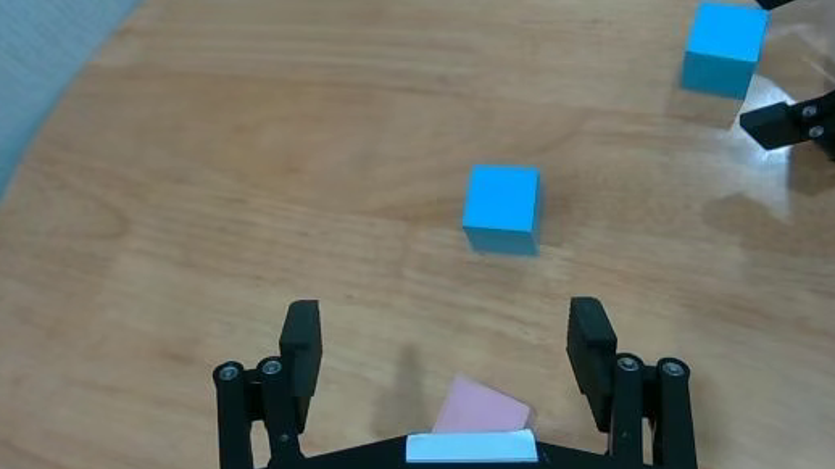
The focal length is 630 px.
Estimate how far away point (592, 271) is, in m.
0.279
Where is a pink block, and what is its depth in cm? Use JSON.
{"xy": [479, 410], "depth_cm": 23.5}
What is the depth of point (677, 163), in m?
0.293
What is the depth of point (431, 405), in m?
0.270
